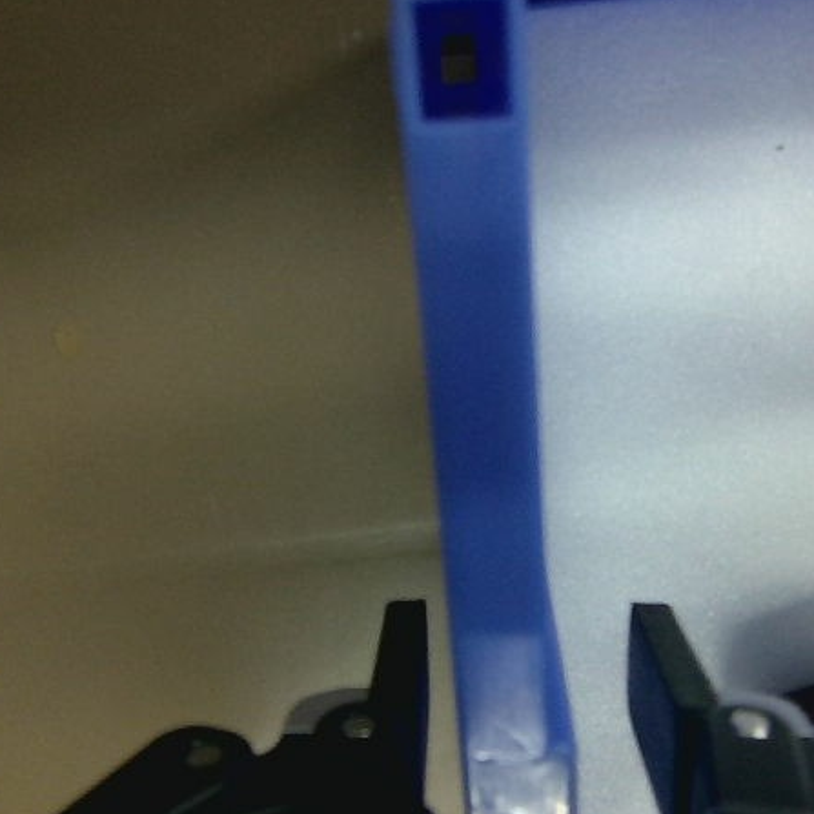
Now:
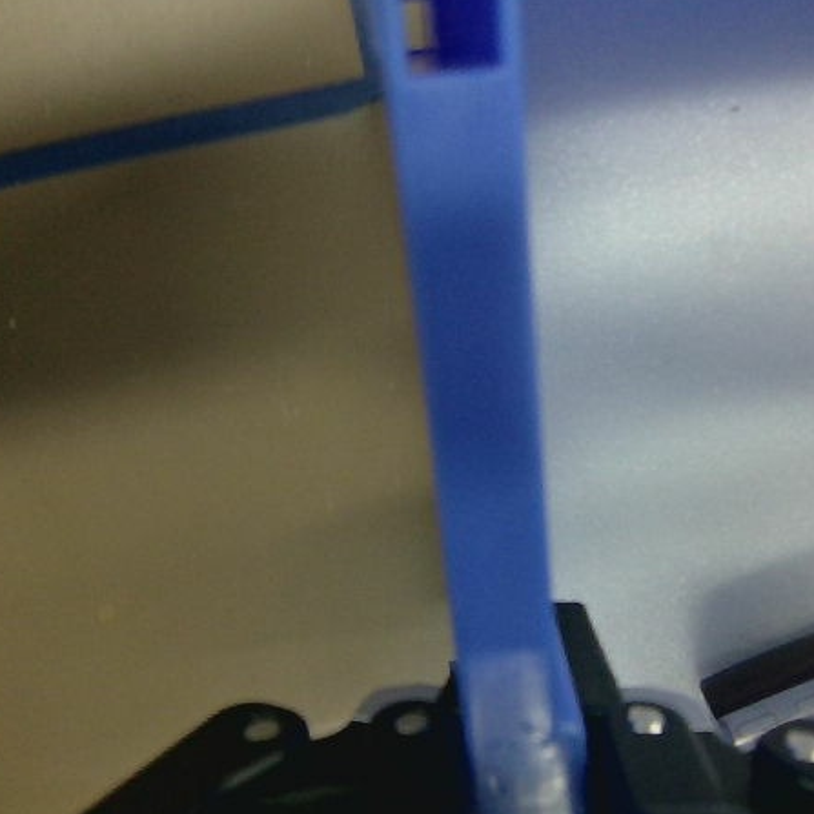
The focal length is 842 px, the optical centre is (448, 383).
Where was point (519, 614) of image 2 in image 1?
moved
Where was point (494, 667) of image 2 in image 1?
moved
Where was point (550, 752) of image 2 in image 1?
moved
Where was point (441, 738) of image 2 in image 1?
on the gripper
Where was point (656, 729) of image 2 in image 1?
on the gripper
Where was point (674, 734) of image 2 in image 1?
on the gripper
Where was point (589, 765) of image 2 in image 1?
on the gripper
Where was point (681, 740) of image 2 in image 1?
on the gripper
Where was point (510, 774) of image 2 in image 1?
moved
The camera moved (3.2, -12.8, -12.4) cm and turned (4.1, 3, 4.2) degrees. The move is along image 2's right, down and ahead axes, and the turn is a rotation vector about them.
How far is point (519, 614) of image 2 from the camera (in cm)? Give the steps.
Match in image 1: it moved, so can't triangulate
Depth: about 10.8 cm
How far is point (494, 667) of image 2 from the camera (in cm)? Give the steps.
Match in image 1: it moved, so can't triangulate
Depth: about 10.8 cm
